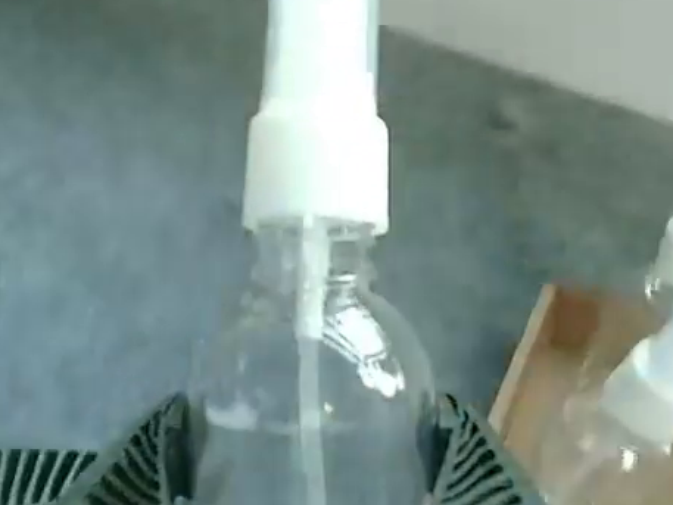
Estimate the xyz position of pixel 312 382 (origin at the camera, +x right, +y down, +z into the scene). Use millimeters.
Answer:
(-4, 21, 107)

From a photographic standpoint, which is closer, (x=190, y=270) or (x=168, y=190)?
(x=190, y=270)

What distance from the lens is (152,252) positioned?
1.247 feet

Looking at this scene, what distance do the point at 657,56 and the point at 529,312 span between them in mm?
179

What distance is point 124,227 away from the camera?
396 mm

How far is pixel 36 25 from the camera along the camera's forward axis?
0.56 m

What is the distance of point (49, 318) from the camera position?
1.164 ft

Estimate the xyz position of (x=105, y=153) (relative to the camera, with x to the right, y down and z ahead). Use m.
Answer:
(-0.152, -0.065, 0.441)

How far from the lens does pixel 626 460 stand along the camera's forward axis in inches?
7.42

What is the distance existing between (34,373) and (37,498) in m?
0.23

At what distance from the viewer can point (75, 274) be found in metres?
0.37

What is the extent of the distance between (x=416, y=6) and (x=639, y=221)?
218mm

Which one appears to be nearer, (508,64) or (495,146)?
(495,146)

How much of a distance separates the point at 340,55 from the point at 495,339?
0.795 feet

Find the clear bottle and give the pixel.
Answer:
(308,374)

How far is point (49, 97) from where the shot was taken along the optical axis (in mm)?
488

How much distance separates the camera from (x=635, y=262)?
35.0cm

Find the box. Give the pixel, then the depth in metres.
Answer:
[536, 358], 0.309 metres

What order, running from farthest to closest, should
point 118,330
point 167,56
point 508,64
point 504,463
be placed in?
point 167,56 → point 508,64 → point 118,330 → point 504,463
